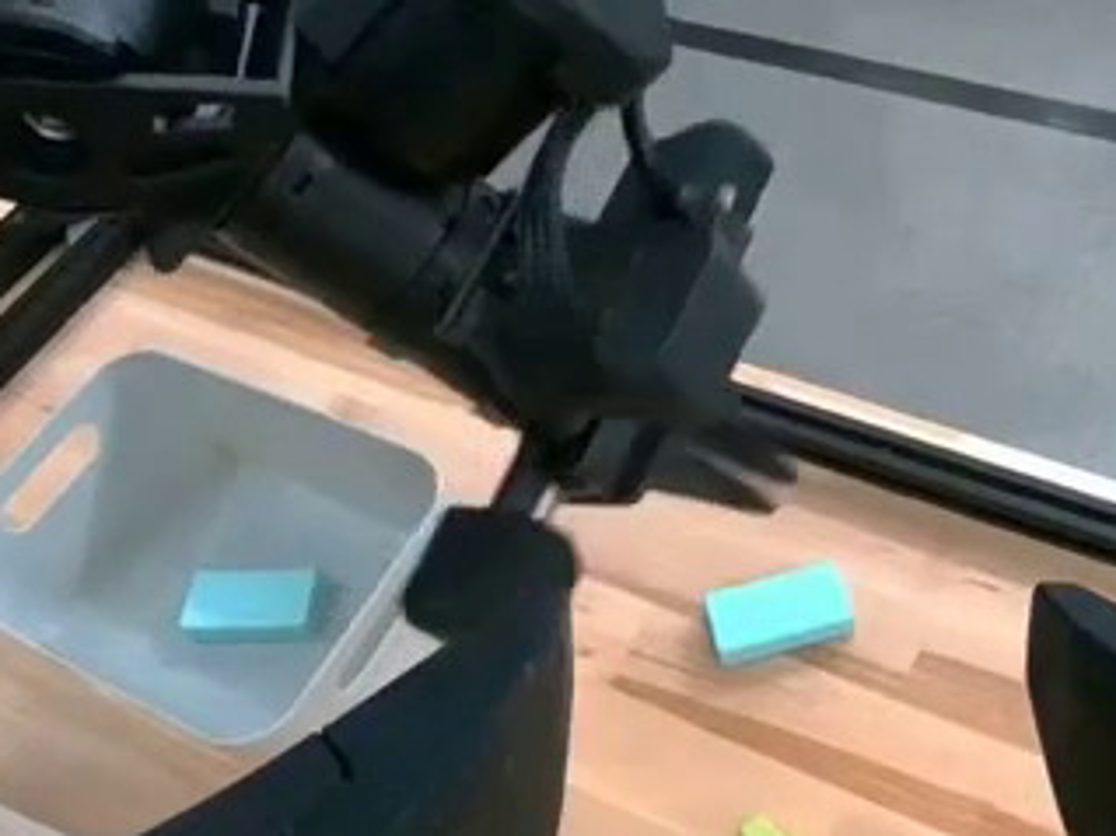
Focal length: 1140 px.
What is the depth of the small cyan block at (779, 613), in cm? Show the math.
Actual size ≈ 6.1 cm
Opposite edges: (711, 631), (846, 597)
Size in the image = √((846 − 711)² + (631 − 597)²) = 139 px
Depth = focal length × actual size ÷ size in the image = 1140 × 6.1 ÷ 139 = 50.0 cm
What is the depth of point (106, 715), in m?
0.512
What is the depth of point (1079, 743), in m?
0.094
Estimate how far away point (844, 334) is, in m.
1.721
